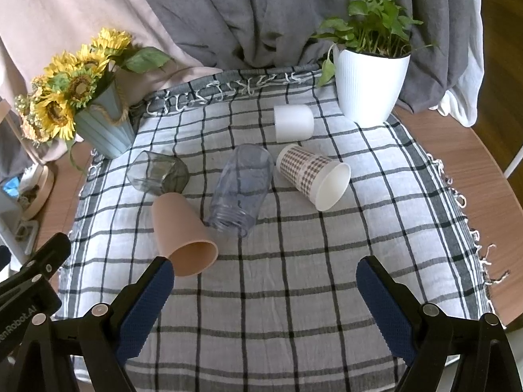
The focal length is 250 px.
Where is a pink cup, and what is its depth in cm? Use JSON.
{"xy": [182, 232], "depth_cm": 28.2}
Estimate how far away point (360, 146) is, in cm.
40.7
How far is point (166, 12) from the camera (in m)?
0.422
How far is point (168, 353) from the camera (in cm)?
25.3
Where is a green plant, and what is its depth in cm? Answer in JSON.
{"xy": [369, 84], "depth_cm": 35.5}
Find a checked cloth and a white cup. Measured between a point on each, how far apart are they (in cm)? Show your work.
Checked cloth: pixel (281, 295), depth ≈ 28.6 cm
White cup: pixel (293, 124), depth ≈ 39.2 cm
Difference in the image plane ≈ 24.1 cm
Depth difference = 39.2 - 28.6 = 10.6 cm
Straight-line distance = sqrt(difference in the image plane^2 + depth difference^2) = sqrt(24.1^2 + 10.6^2) = 26.3 cm
